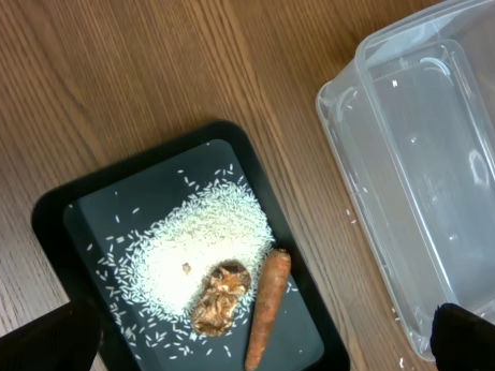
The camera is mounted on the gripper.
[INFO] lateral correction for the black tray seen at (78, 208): left
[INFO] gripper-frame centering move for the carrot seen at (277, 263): right 0.9 cm; down 12.8 cm
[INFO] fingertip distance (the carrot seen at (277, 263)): 23.2 cm
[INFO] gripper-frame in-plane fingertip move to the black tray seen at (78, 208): left 16.8 cm; down 7.5 cm
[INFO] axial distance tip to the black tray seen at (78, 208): 20.2 cm
